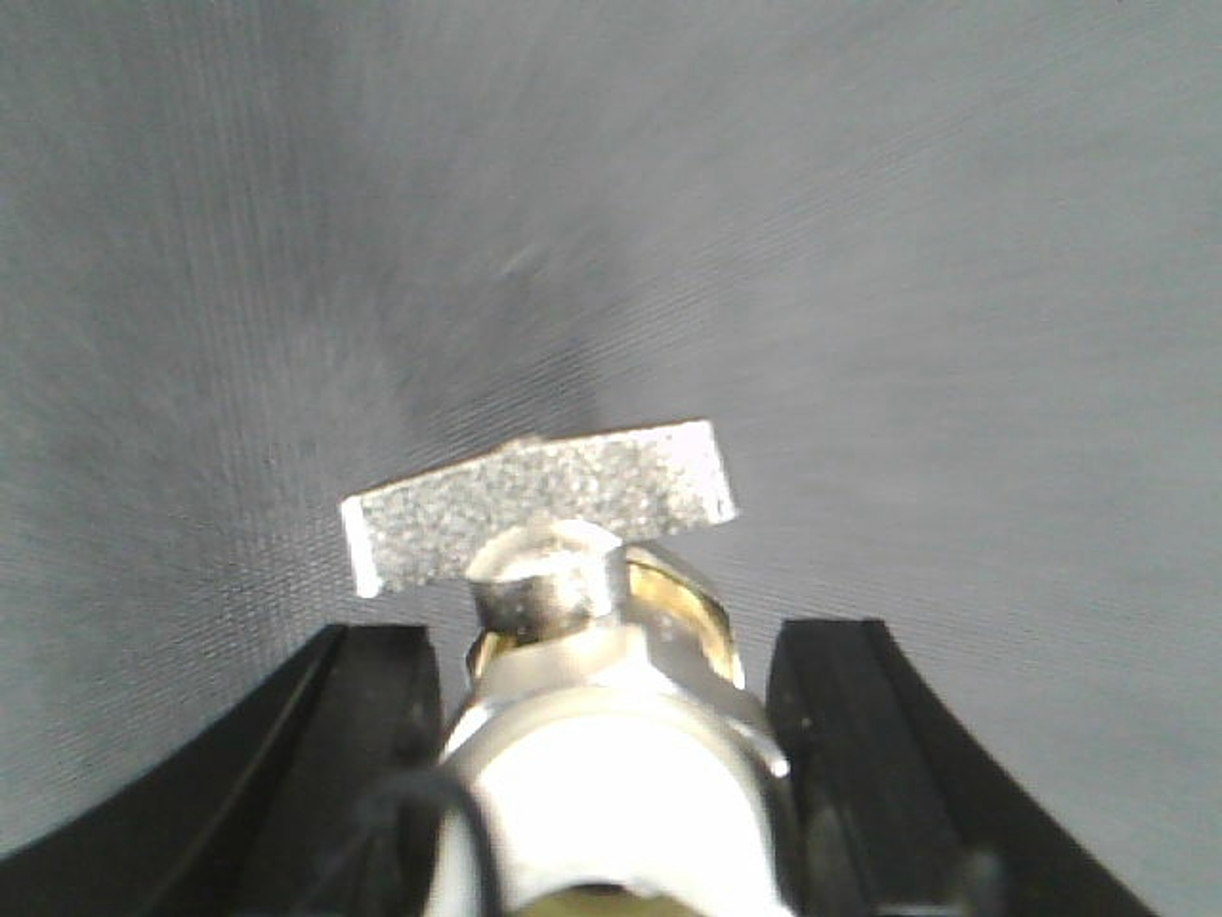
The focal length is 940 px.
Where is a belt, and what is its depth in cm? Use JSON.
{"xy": [917, 287], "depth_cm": 20.0}
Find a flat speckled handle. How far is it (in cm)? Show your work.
Position in the image: (545, 501)
Edge pixels: (348, 546), (721, 457)
Size in pixels = √((721 - 348)² + (546 - 457)²) = 383 px
Physical size ≈ 4.7 cm
Depth = focal length × physical size / size in pixels = 940 × 4.7 / 383 = 11.5 cm
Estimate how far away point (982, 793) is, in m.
0.08
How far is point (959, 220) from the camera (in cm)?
20.0
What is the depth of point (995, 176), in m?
0.20
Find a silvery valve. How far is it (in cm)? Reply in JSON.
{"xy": [611, 767], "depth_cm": 8.7}
